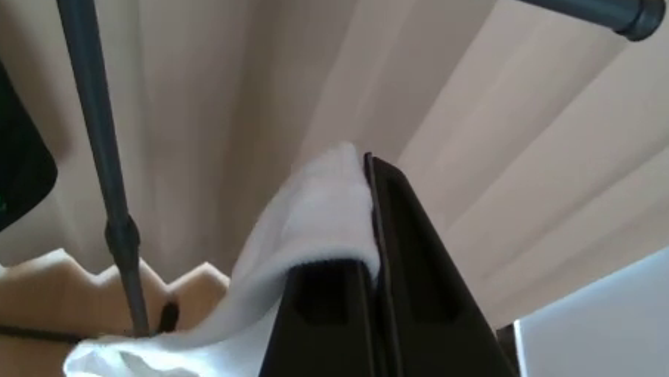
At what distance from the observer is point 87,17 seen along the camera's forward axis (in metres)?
0.261

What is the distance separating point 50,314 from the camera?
1.116 m

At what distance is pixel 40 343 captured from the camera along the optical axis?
1079mm

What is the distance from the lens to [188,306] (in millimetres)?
1197

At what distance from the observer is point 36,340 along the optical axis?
3.536ft

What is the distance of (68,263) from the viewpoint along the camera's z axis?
1190 mm

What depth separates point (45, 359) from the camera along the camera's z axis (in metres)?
1.062

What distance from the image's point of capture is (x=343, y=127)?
73.7cm
